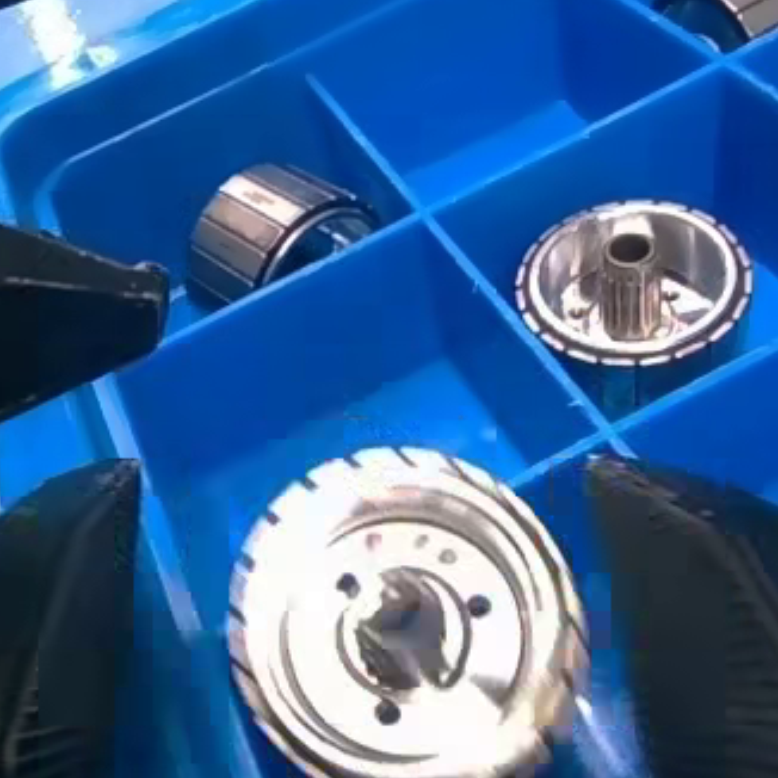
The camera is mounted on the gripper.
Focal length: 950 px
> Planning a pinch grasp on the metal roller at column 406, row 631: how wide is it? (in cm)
Probably around 4.2 cm.
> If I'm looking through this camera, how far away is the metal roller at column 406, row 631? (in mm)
Maybe 109 mm.
